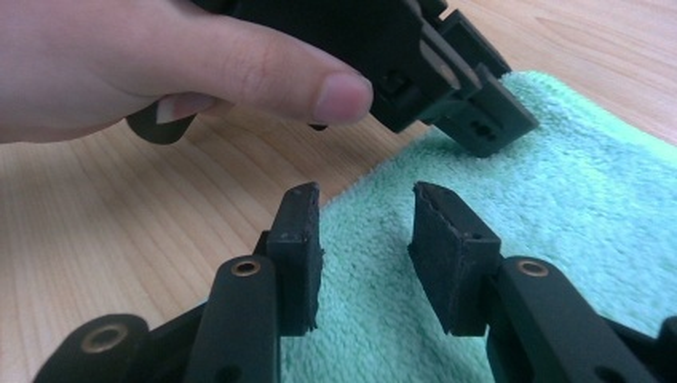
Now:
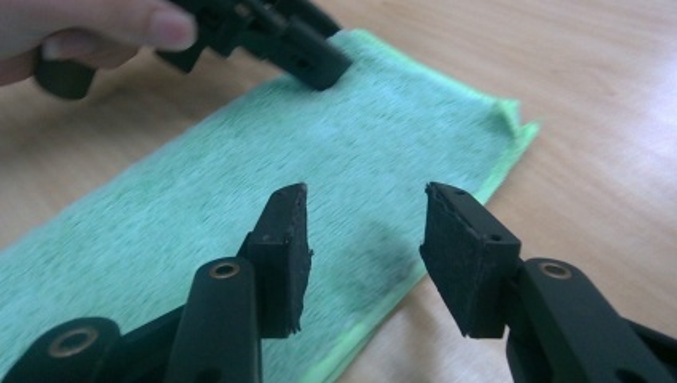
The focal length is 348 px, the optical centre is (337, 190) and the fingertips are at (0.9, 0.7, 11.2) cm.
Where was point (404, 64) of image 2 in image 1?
[607, 126]
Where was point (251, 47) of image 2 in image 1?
[428, 116]
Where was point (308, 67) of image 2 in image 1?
[489, 136]
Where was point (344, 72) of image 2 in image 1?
[521, 135]
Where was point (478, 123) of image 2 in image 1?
out of view
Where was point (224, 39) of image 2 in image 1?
[405, 111]
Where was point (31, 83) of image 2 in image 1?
[120, 126]
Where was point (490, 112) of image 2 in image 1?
out of view
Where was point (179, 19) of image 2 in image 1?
[355, 88]
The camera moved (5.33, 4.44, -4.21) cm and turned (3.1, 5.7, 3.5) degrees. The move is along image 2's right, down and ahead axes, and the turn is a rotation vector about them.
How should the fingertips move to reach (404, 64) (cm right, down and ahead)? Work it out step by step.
Same point in image 1: (607, 126)
Lens distortion: small
Corrected for the turn = (607, 126) rotated by (-3.1, -5.7, -3.5) degrees = (550, 135)
Shift in x = 550 - 404 = 146 px
Pixels from centre = 550 - 337 = 213 px
Depth = (focal length · move right - pixels from centre · move ahead) / shift = (348 · 5.33 - 213 · (-4.21)) / 146 = (1854.84 - (-896.73)) / 146 = 2751.57 / 146 = 18.8 cm
Right of the camera = (x - centre x) · depth / focal length = (404 - 337) · 18.8 / 348 = 3.6 cm
Down from the camera = (y - centre y) · depth / focal length = (64 - 190) · 18.8 / 348 = -6.8 cm
Offset = (right, down, depth) - fingertips = (3.6, -6.8, 18.8) - (0.9, 0.7, 11.2) = (2.7, -7.5, 7.6) cm
Would the fingertips close on that exact spot? no
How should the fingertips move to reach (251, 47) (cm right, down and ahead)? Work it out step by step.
Same point in image 1: (428, 116)
Lens distortion: small
Corrected for the turn = (428, 116) rotated by (-3.1, -5.7, -3.5) degrees = (387, 133)
Shift in x = 387 - 251 = 136 px
Pixels from centre = 387 - 337 = 50 px
Depth = (focal length · move right - pixels from centre · move ahead) / shift = (348 · 5.33 - 50 · (-4.21)) / 136 = (1854.84 - (-210.5)) / 136 = 2065.34 / 136 = 15.2 cm
Right of the camera = (x - centre x) · depth / focal length = (251 - 337) · 15.2 / 348 = -3.8 cm
Down from the camera = (y - centre y) · depth / focal length = (47 - 190) · 15.2 / 348 = -6.2 cm
Offset = (right, down, depth) - fingertips = (-3.8, -6.2, 15.2) - (0.9, 0.7, 11.2) = (-4.7, -6.9, 4.0) cm
Would the fingertips close on that exact spot? no
